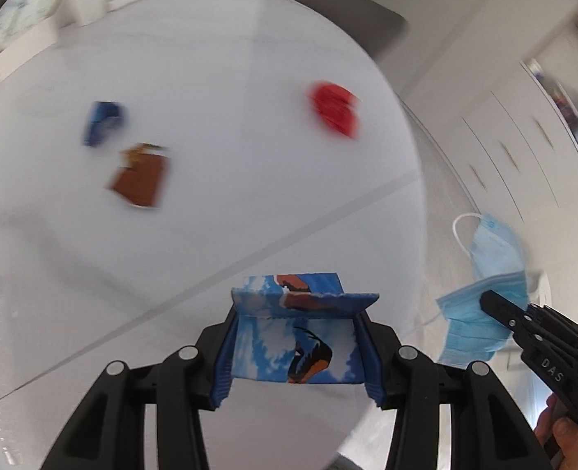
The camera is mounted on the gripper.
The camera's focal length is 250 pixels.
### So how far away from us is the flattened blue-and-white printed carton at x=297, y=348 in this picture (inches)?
I'd say 3.5 inches.

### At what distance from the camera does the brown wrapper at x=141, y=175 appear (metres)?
Its depth is about 0.209 metres.

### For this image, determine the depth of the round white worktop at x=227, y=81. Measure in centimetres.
Close to 29.3 centimetres.

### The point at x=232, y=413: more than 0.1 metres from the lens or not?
Yep.

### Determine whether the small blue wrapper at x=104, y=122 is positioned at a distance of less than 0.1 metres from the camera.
Nope.

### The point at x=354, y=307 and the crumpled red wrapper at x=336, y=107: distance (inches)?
The distance is about 9.4 inches.

